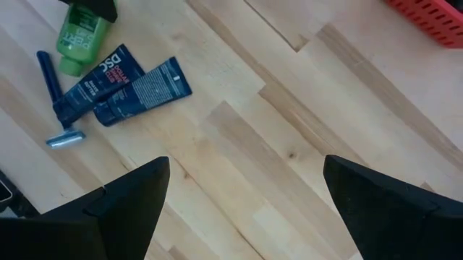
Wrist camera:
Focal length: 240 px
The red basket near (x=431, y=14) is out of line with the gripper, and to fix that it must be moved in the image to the left.
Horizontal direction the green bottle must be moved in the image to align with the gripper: right.
